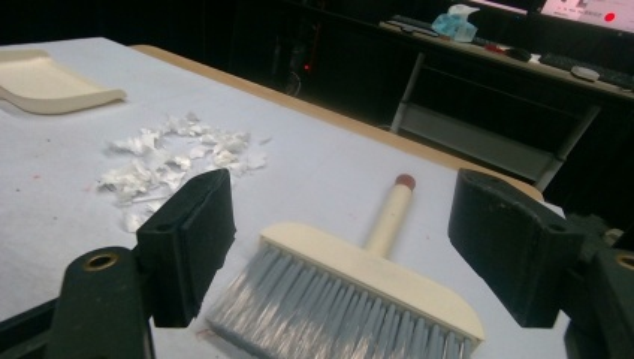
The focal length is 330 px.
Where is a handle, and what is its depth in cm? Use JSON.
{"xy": [389, 214], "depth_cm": 31.1}
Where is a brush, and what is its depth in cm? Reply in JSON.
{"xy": [359, 287], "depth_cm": 23.1}
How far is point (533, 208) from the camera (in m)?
0.071
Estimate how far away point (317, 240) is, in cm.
25.8
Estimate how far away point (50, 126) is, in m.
0.331
